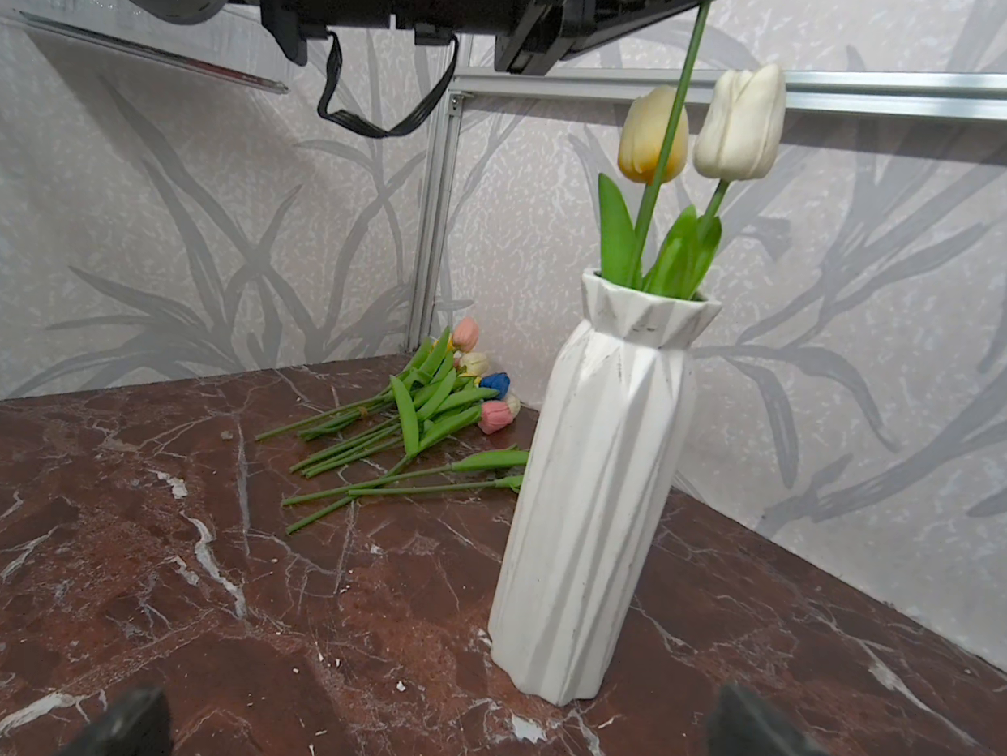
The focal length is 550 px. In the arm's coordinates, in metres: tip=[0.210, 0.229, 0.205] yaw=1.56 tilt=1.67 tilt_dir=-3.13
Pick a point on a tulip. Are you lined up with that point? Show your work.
Tulip: at (737, 144)
Spot straight below the gripper: below the picture
Error right in the picture ~ 0.118 m
Error up in the picture ~ 0.184 m
Picture right, in the arm's axes = (cos(yaw), sin(yaw)) = (cos(1.56), sin(1.56)) = (0.011, 1.000)
Picture up, in the arm's axes = (-sin(yaw), cos(yaw)) = (-1.000, 0.011)
Move = error right * picture right + error up * picture up = 0.118 * (0.011, 1.000) + 0.184 * (-1.000, 0.011) = (-0.183, 0.120) m
New position = tip + move = (0.210, 0.229) + (-0.183, 0.120) = (0.027, 0.349) m
Length of the move = sqrt((-0.183)**2 + 0.120**2) = 0.219 m
Lined up (within 0.02 m)? 0.219 >= 0.02, so no
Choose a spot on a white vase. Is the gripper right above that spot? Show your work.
White vase: at (618, 395)
Spot straight below the gripper: below the picture
Error right in the picture ~ 0.099 m
Error up in the picture ~ 0.193 m
Picture right, in the arm's axes = (cos(yaw), sin(yaw)) = (cos(1.56), sin(1.56)) = (0.011, 1.000)
Picture up, in the arm's axes = (-sin(yaw), cos(yaw)) = (-1.000, 0.011)
Move = error right * picture right + error up * picture up = 0.099 * (0.011, 1.000) + 0.193 * (-1.000, 0.011) = (-0.192, 0.101) m
New position = tip + move = (0.210, 0.229) + (-0.192, 0.101) = (0.018, 0.330) m
Length of the move = sqrt((-0.192)**2 + 0.101**2) = 0.217 m
Lined up (within 0.02 m)? 0.217 >= 0.02, so no
